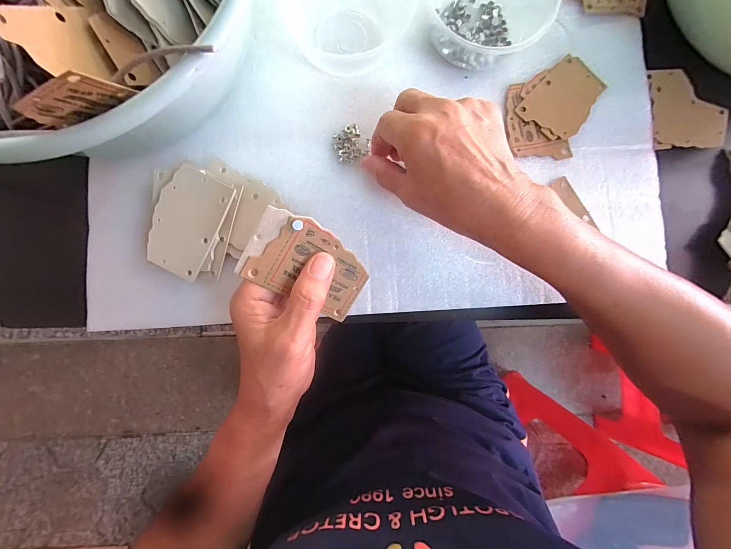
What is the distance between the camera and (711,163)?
0.307 metres

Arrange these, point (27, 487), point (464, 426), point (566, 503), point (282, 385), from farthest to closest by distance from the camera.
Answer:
point (27, 487) → point (566, 503) → point (464, 426) → point (282, 385)

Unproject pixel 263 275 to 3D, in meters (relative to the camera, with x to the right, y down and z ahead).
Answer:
(-0.069, 0.001, 0.211)

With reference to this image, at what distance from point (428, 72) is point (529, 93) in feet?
0.314

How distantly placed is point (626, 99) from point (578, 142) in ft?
0.218

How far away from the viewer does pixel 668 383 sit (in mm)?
211

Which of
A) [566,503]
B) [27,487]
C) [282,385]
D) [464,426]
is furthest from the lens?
[27,487]

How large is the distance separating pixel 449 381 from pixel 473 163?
1.028 feet

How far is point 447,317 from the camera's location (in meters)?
0.446

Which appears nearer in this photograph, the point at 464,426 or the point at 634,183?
the point at 634,183

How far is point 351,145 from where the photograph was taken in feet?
0.922

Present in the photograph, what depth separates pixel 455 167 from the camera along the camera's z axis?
0.651ft

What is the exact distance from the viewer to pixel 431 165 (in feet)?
0.665

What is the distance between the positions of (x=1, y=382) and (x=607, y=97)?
167.8cm

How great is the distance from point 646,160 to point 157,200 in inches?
17.39

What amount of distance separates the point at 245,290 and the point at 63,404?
4.103ft

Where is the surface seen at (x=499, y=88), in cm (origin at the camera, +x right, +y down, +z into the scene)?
(12.6, -17.6, 29.4)

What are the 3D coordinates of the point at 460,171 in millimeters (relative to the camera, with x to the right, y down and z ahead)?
(61, -65, 198)

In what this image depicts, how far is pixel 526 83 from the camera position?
0.293m

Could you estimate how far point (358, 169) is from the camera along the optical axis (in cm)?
28.3

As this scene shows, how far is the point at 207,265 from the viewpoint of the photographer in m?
0.264

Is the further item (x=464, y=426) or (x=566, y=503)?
(x=566, y=503)

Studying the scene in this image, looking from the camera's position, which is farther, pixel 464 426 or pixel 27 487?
pixel 27 487
